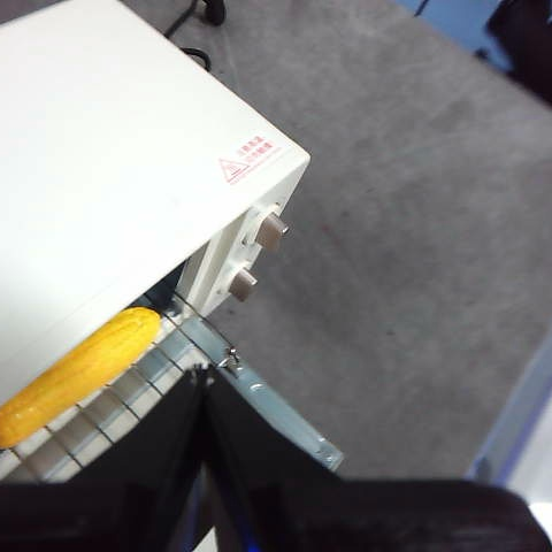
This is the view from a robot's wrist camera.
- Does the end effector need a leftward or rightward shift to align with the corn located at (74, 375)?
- left
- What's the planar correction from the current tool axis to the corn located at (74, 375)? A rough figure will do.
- left by 3 inches and down by 4 inches
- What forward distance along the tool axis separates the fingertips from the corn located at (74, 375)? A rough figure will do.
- about 7 inches
